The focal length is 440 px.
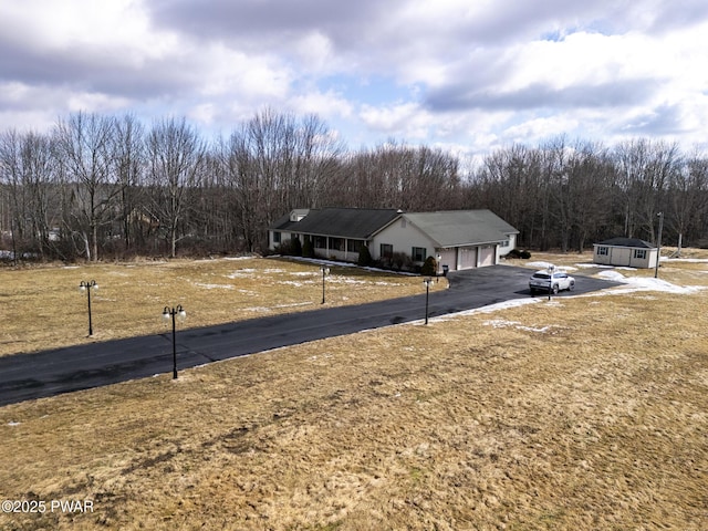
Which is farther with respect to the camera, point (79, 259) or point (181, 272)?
point (79, 259)

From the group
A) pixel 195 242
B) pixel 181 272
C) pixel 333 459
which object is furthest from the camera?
pixel 195 242

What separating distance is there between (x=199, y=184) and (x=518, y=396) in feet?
178

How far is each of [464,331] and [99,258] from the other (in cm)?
4082

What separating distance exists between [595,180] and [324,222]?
41.5m

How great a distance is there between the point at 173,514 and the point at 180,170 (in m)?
51.0

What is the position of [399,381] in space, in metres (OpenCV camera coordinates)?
(1.42, 3.56, 13.45)

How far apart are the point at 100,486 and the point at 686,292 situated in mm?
34681

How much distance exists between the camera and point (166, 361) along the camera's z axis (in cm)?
1527

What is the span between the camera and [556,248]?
6234 cm

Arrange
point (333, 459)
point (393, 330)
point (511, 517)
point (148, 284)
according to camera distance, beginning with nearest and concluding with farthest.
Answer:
point (511, 517), point (333, 459), point (393, 330), point (148, 284)

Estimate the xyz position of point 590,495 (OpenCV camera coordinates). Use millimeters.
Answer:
(4442, 4317, 8203)

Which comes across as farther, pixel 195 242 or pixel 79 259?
pixel 195 242

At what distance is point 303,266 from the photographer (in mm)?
40438

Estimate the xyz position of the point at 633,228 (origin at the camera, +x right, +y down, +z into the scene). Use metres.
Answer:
(39.83, -5.28, 62.19)

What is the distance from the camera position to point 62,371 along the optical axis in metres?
14.2

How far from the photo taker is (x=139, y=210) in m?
54.6

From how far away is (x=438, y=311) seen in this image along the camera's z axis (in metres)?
23.2

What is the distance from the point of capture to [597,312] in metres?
23.1

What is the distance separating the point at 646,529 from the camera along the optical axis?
7293 millimetres

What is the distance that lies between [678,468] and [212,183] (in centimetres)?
6170

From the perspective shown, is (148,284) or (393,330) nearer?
(393,330)

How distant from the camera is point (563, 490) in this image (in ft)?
27.2
